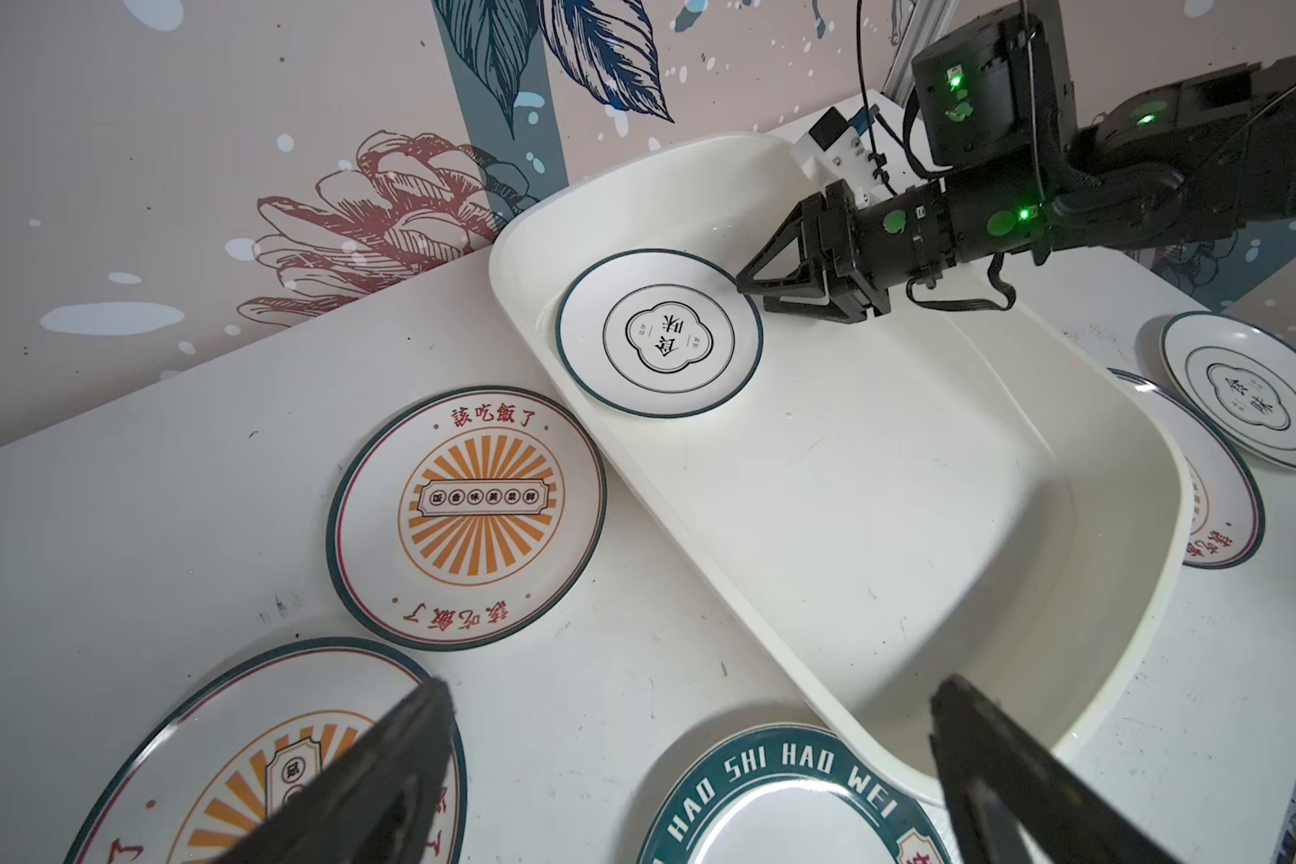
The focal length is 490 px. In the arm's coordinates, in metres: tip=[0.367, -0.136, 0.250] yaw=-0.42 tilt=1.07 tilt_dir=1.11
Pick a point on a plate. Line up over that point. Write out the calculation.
Plate: at (470, 504)
Where the gripper would land: (651, 754)
Error right in the image ≈ -0.135 m
Error up in the image ≈ 0.140 m
Image right, in the arm's axes = (cos(yaw), sin(yaw)) = (cos(-0.42), sin(-0.42)) = (0.913, -0.408)
Image up, in the arm's axes = (-sin(yaw), cos(yaw)) = (0.408, 0.913)
Move = error right * image right + error up * image up = -0.135 * (0.913, -0.408) + 0.140 * (0.408, 0.913) = (-0.066, 0.183) m
New position = tip + move = (0.367, -0.136) + (-0.066, 0.183) = (0.301, 0.047) m
Length of the move = sqrt((-0.066)^2 + 0.183^2) = 0.195 m
Lined up to begin with (within 0.02 m)? 0.195 >= 0.02, so no
